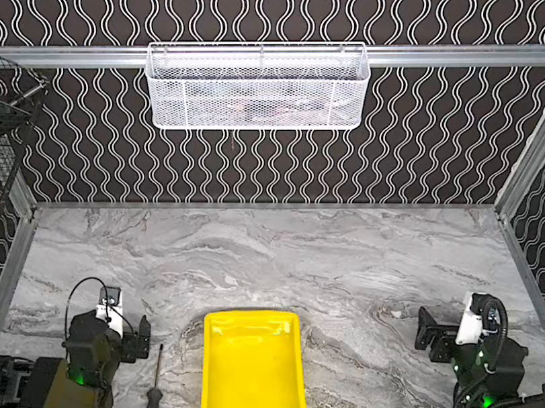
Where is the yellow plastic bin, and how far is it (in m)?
(255, 386), 0.927 m
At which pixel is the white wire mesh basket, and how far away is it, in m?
(261, 90), 0.620 m
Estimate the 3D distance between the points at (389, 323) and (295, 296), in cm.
19.9
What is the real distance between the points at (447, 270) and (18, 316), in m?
0.924
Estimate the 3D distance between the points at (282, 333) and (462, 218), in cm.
55.0
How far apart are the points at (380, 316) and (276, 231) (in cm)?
31.0
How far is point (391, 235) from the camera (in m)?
1.178
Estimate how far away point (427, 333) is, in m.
0.852
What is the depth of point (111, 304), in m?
0.831
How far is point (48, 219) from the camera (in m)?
1.214
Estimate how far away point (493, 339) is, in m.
0.738
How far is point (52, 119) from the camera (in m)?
1.085
